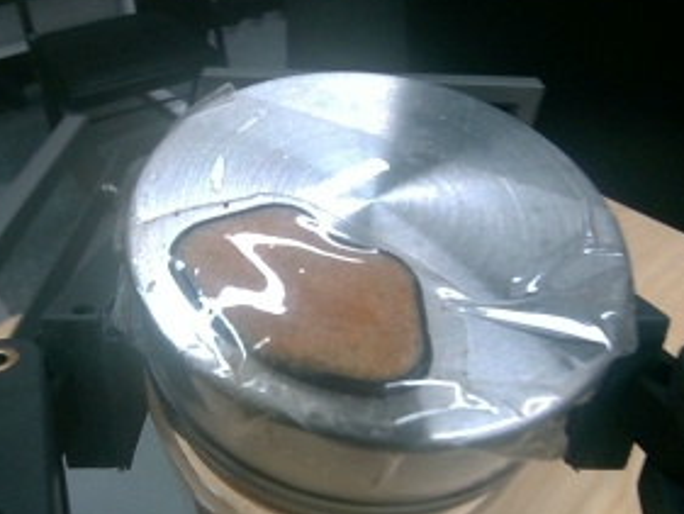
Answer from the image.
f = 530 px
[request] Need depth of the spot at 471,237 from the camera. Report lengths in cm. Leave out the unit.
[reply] 7.8
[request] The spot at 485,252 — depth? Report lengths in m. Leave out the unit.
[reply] 0.077
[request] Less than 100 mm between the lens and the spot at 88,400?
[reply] Yes.
